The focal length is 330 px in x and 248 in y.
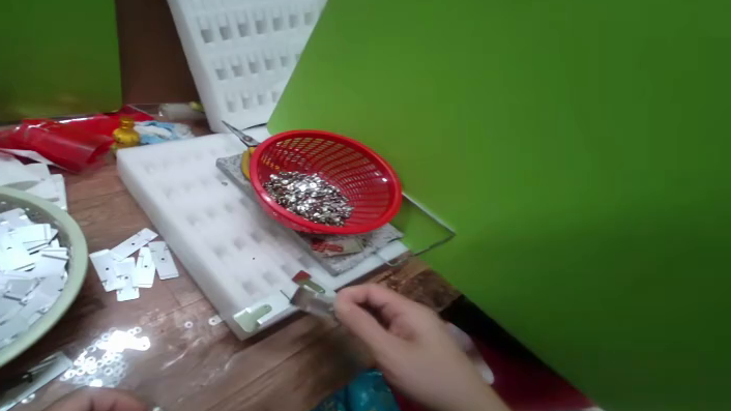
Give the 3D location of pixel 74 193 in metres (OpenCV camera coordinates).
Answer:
(-0.369, -0.023, 0.331)

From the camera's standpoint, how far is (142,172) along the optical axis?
1.137 feet

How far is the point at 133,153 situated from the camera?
1.181 feet

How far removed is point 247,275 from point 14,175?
31.3cm

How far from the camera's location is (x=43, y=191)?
286 millimetres

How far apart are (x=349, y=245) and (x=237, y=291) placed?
0.145 m

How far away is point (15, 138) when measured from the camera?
30.0 cm

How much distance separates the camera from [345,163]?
428 mm

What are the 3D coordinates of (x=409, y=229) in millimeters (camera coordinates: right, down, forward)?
(49, 39, 443)

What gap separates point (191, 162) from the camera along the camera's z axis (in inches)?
15.67

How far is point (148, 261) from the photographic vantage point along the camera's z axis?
0.321 metres

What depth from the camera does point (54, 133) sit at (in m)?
0.317

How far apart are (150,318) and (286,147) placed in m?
0.297

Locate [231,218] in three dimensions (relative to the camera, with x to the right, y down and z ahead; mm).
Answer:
(-154, 20, 363)

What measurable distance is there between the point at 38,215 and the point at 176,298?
0.602ft

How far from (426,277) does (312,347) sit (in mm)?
225

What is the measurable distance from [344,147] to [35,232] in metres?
0.353

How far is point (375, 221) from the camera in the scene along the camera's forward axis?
0.344 metres

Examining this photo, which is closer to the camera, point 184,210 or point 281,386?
point 281,386

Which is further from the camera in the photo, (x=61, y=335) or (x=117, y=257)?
(x=117, y=257)
